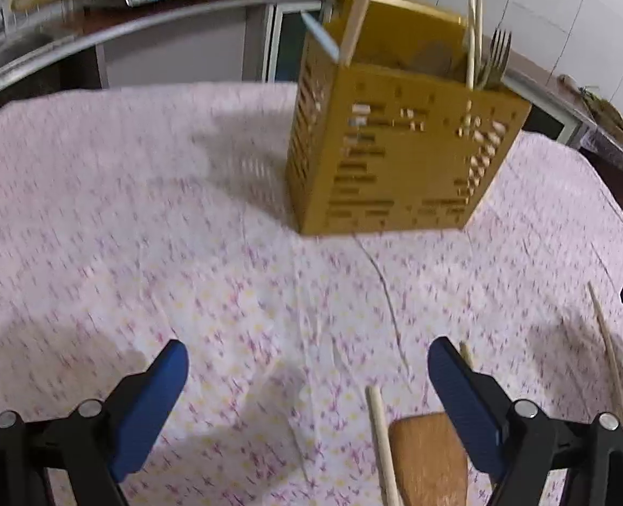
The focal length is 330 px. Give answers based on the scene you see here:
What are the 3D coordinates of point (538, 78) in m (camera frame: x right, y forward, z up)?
(0.799, 0.844, 0.606)

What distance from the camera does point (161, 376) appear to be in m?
0.089

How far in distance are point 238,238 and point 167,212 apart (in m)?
0.060

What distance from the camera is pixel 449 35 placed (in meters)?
0.202

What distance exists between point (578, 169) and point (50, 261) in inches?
28.21

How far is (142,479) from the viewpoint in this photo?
4.92 inches

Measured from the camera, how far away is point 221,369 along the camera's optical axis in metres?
0.172

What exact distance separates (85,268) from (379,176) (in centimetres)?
20.8

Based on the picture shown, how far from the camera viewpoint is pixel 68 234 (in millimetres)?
200

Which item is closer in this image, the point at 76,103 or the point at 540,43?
the point at 76,103

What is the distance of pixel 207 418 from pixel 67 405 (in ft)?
0.278

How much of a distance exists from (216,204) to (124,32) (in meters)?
0.658

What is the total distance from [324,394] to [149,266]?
136mm

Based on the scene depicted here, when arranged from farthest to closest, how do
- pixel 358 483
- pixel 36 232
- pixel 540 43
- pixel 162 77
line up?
pixel 540 43 → pixel 162 77 → pixel 36 232 → pixel 358 483

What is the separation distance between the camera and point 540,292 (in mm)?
245

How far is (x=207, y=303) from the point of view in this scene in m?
0.194

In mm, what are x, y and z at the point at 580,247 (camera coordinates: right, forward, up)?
(316, 296, 5)

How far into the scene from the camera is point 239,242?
0.225 meters

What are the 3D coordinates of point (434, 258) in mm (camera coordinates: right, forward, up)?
(96, 248, -4)

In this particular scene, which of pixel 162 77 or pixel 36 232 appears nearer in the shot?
pixel 36 232

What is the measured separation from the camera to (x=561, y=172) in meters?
0.402

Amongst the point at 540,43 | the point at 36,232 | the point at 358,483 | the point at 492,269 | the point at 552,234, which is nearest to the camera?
the point at 358,483
